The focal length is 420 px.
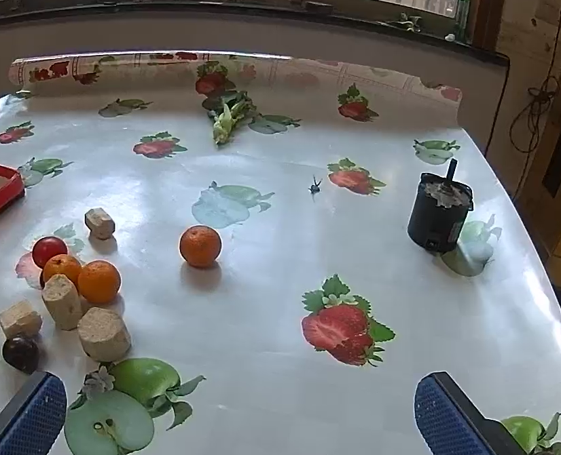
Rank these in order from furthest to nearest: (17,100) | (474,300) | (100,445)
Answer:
(17,100)
(474,300)
(100,445)

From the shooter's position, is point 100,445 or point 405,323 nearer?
point 100,445

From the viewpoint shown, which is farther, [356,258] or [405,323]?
[356,258]

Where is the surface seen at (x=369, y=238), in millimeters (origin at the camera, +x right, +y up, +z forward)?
(92, -11, 425)

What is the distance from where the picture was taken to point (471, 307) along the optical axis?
35.0cm

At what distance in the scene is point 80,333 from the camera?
0.249 metres

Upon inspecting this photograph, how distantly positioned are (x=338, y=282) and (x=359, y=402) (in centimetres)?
12.1

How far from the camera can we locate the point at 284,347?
0.298 meters

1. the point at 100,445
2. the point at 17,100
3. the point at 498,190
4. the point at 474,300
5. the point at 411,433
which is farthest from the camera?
the point at 17,100

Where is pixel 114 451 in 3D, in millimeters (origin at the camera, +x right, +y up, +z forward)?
(-98, -135, 212)

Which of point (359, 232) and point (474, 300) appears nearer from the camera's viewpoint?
point (474, 300)

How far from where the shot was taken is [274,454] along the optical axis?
0.743 ft

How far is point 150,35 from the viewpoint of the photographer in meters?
1.397

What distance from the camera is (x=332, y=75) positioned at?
0.729 meters

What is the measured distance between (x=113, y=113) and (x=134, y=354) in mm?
510

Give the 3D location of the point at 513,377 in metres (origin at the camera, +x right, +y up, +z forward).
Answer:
(0.187, -0.114, 0.279)

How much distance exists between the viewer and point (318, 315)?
0.327 m

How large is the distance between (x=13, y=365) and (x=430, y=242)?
0.389 meters

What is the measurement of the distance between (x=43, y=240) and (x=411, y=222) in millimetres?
365

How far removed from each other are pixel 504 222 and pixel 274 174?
0.915 ft

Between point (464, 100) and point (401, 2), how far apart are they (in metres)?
0.451

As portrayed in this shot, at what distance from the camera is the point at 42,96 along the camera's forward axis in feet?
2.380

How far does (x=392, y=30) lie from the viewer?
1.266m
